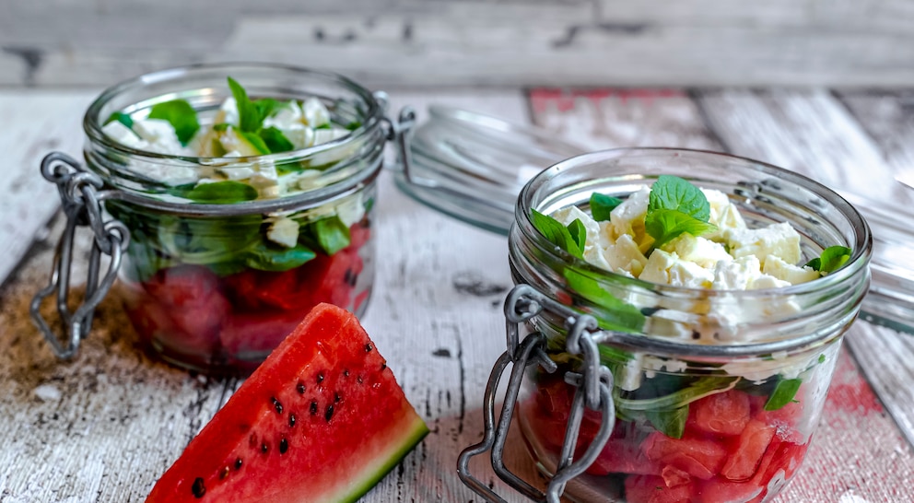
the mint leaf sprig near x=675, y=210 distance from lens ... 34.4 cm
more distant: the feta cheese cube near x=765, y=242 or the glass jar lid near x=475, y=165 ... the glass jar lid
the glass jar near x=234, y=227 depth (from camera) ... 38.0 cm
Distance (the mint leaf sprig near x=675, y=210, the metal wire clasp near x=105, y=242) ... 16.5 cm
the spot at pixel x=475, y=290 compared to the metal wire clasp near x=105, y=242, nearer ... the metal wire clasp near x=105, y=242
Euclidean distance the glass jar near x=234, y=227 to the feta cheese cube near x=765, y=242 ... 14.9 cm
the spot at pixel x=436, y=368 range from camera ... 41.8 cm
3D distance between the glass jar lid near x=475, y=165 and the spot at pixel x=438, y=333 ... 7.4 cm
